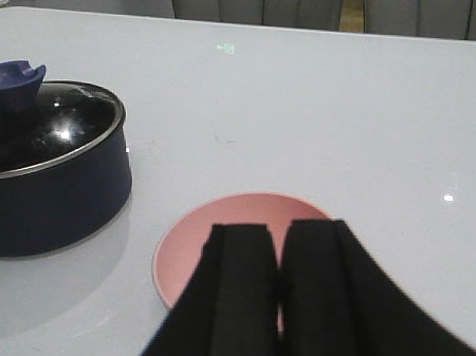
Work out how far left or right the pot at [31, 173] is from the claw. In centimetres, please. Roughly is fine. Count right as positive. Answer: -18
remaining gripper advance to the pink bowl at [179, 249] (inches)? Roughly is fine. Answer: 9
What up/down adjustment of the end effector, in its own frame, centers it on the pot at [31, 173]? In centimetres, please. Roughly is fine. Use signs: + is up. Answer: -11
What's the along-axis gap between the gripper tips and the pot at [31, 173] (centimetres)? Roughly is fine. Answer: 26
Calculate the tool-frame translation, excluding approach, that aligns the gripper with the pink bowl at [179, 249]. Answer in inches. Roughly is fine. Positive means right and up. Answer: (-3, -6)
